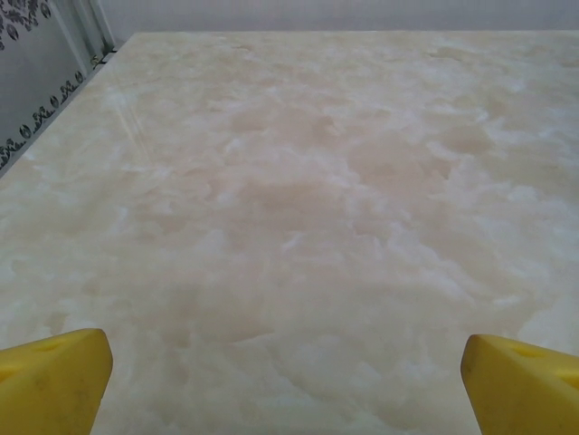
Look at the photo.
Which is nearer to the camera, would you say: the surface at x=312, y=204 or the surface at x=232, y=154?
surface at x=312, y=204
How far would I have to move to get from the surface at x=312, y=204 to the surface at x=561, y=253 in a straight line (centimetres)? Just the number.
14.5
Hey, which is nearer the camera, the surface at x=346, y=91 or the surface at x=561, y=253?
surface at x=561, y=253
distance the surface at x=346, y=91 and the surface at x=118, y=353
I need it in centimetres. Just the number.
27.3
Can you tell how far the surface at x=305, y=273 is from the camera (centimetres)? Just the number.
20.0
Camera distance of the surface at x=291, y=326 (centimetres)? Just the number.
18.0
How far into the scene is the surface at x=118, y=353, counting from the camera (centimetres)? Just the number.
17.6
